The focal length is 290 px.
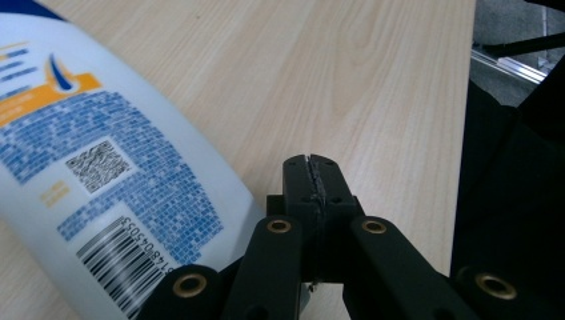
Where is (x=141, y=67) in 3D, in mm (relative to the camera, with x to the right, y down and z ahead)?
(-68, -45, 139)

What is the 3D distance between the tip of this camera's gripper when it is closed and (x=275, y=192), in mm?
20

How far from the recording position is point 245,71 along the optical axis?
150 millimetres

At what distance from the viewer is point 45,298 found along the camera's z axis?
0.098m

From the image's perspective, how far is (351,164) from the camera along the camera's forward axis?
0.460 feet

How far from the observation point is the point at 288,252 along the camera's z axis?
0.062 m

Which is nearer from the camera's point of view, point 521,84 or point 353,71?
point 353,71

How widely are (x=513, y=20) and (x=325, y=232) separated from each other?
1.792 meters

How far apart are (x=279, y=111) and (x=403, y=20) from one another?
0.378 feet

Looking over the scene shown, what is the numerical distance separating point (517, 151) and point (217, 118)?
277 millimetres

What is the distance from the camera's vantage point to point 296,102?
5.84 inches

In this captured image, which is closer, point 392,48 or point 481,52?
point 392,48

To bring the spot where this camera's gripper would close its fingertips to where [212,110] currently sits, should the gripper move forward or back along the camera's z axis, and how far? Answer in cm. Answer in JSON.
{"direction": "forward", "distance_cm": 2.4}

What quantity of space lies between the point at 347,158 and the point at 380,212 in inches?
1.18

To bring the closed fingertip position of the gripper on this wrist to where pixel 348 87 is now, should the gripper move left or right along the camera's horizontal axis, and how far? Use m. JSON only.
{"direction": "right", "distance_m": 0.026}

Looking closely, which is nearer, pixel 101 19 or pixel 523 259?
pixel 101 19

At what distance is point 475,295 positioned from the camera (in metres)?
0.053

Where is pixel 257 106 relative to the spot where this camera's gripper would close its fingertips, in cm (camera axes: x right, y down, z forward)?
(-2.2, -3.4, 2.9)

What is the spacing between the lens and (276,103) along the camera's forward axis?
5.73 inches

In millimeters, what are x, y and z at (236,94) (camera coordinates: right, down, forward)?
(-23, -33, 143)

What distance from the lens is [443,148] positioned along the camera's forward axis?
0.509 feet

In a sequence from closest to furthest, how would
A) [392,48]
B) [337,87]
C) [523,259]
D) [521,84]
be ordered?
[337,87] → [392,48] → [523,259] → [521,84]

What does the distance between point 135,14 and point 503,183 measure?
12.00 inches

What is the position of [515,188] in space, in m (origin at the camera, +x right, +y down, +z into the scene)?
(0.202, 0.025, 0.250)

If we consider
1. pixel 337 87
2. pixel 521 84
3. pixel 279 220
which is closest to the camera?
pixel 279 220

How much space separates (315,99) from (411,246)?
0.333 feet

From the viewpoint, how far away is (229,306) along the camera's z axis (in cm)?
4.9
